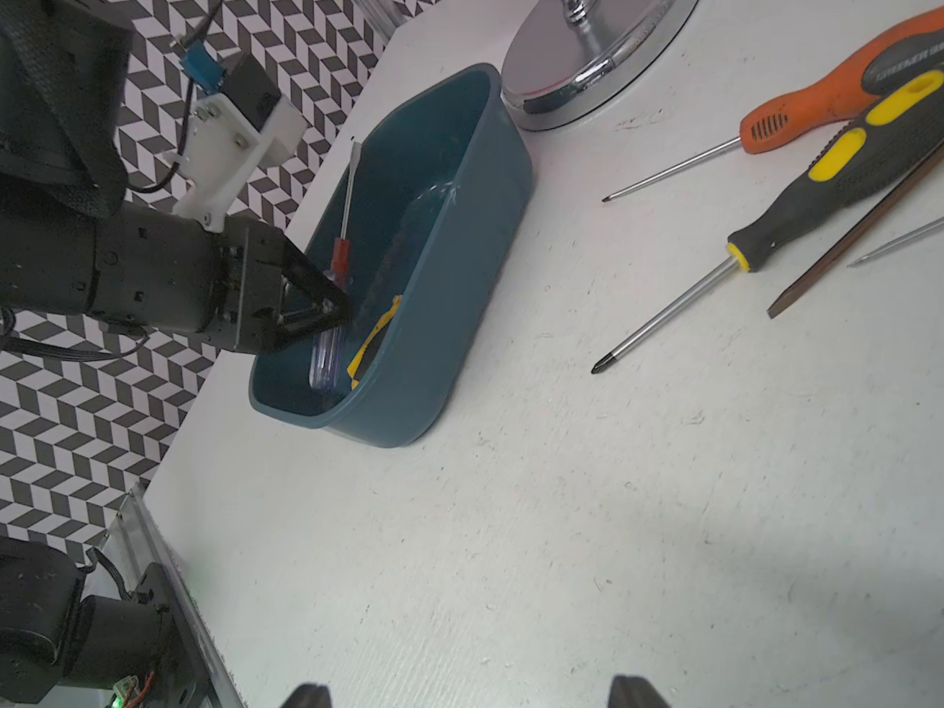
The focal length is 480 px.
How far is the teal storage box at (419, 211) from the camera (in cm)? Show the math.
Physical size ≈ 23.1 cm
Endpoints: (332, 432), (478, 63)
Apparent size = √((478 - 332)² + (432 - 63)²) = 397 px
Depth = focal length × physical size / apparent size = 480 × 23.1 / 397 = 27.9 cm
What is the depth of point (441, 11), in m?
0.559
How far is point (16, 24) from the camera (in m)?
0.168
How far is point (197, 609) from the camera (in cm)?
37.7
